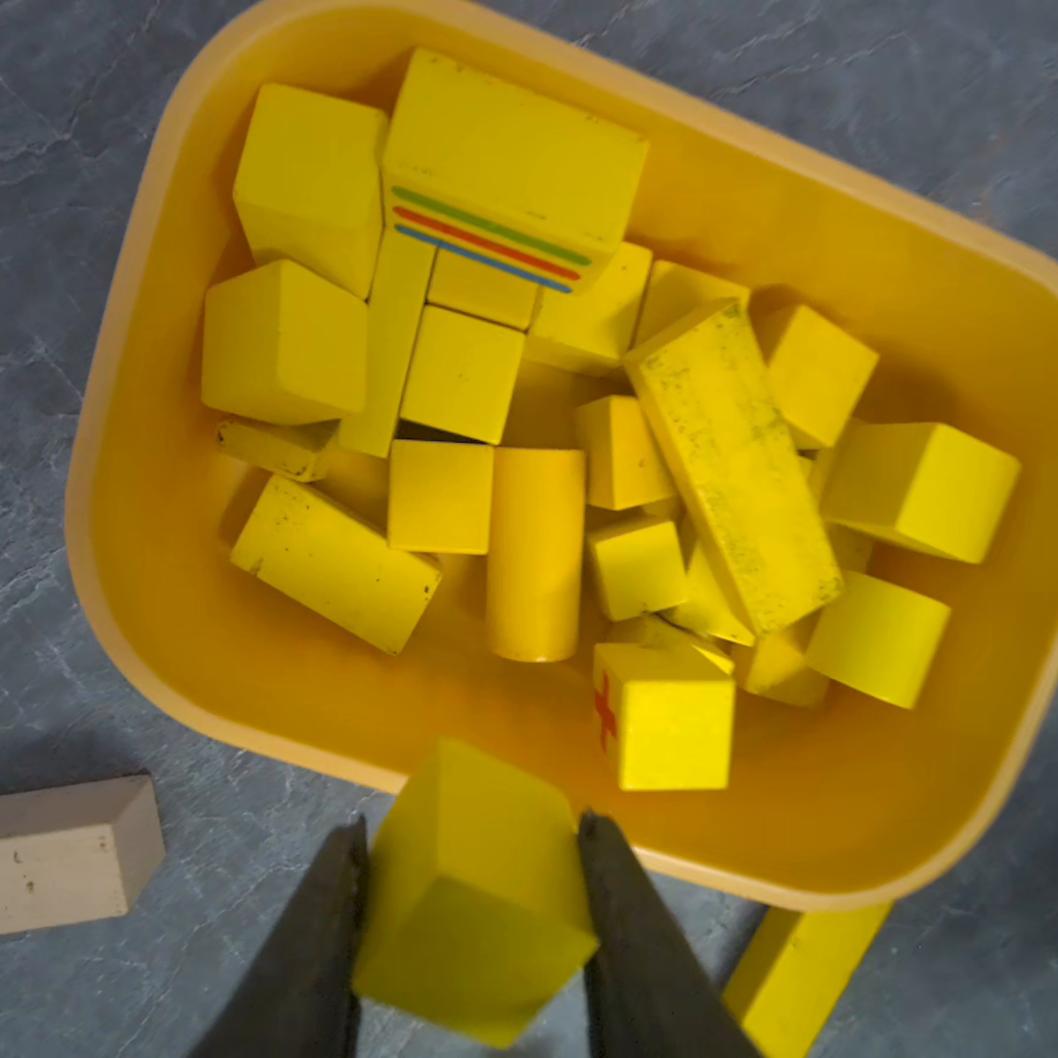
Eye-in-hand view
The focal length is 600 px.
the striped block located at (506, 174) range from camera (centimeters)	14
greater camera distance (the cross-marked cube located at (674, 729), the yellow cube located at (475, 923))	cross-marked cube
